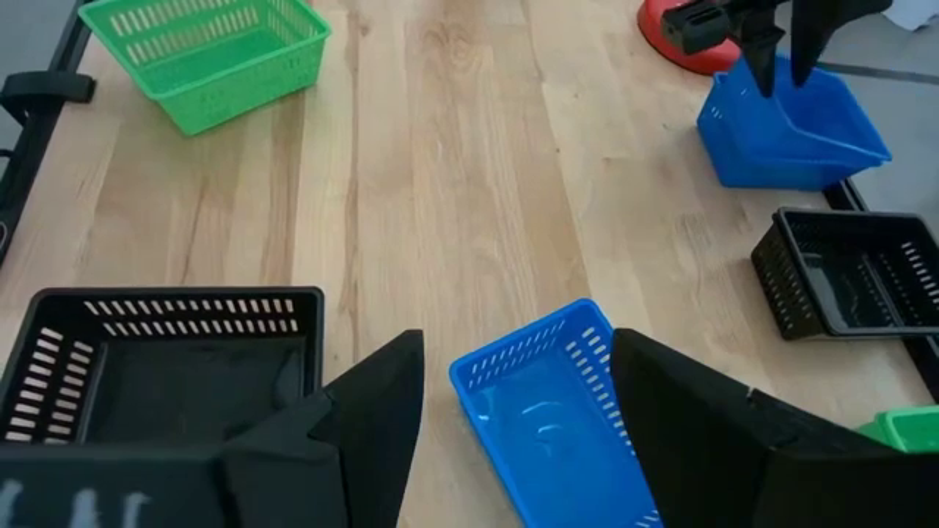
Is a small leftward camera yaw a good way to centre the blue basket at <794, 140>? no
Suppose the picture is shown in a mirror. Does the blue basket at <794, 140> then appear on the left? yes
Hooking the black basket at <154, 364> and towing it rightward across the picture would take it which way, away from the centre or toward the centre? toward the centre
